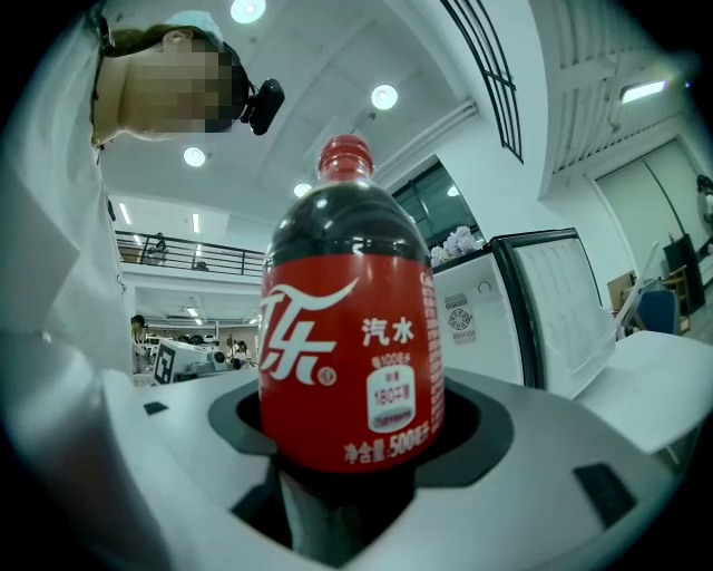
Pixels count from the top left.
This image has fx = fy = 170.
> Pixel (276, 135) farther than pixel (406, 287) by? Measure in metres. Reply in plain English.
Pixel (276, 135) is farther by 2.82 m.
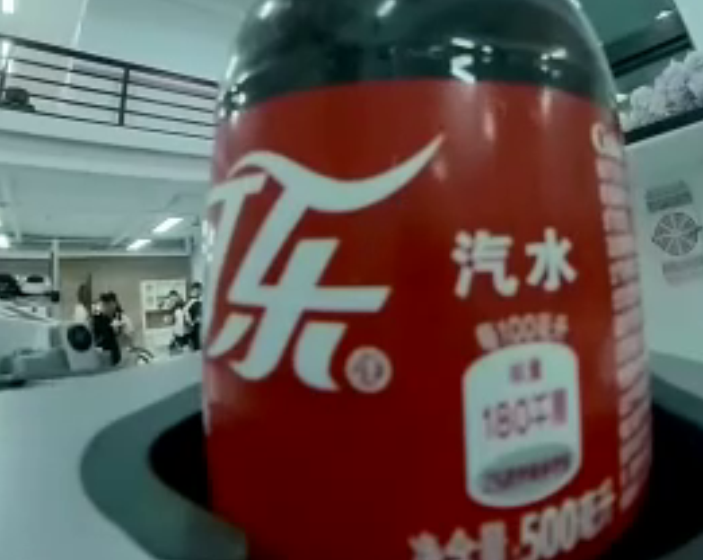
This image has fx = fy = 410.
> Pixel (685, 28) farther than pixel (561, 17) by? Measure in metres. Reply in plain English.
Pixel (685, 28) is farther by 2.17 m.
